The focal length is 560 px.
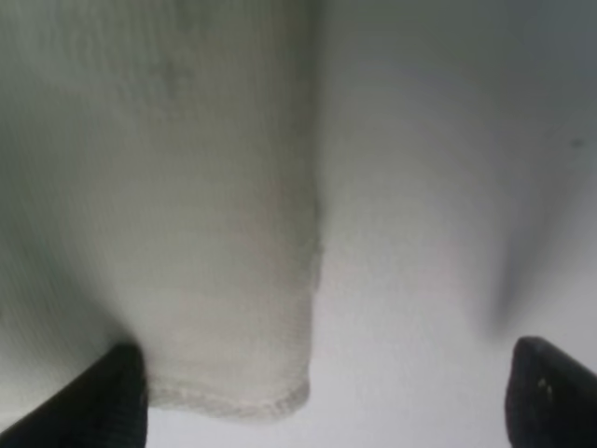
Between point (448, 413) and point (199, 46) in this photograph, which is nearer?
point (199, 46)

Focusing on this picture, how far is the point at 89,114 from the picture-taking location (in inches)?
3.74

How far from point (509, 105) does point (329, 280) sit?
0.156 feet

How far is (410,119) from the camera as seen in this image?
0.335 feet

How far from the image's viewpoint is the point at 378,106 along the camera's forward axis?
100 millimetres

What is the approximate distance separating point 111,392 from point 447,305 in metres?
0.070

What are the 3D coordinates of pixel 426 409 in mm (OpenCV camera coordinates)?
(29, 43, 136)

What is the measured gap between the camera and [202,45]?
0.300 ft

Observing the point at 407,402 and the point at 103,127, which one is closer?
the point at 103,127

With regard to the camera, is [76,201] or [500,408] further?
[500,408]

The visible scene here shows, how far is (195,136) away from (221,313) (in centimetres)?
3.8

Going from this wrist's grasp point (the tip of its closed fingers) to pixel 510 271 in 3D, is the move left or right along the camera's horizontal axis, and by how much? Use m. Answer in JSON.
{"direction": "right", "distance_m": 0.041}

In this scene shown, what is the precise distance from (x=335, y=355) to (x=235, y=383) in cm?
2.3

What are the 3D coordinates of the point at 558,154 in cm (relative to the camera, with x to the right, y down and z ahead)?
(4.9, -1.4, 11.0)

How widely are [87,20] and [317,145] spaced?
0.042 metres

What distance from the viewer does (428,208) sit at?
111 mm

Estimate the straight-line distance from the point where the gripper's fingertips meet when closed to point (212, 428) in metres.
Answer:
0.029

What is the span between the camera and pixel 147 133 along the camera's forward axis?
9.7 cm

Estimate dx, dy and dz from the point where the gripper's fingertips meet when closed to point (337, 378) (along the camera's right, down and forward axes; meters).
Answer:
(0.004, 0.004, 0.004)

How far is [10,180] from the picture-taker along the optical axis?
100mm

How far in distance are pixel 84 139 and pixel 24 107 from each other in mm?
10

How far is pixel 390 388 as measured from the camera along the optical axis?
13.1 centimetres

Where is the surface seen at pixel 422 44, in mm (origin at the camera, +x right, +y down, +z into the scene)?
(20, -31, 96)

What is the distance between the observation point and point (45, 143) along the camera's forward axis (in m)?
0.097
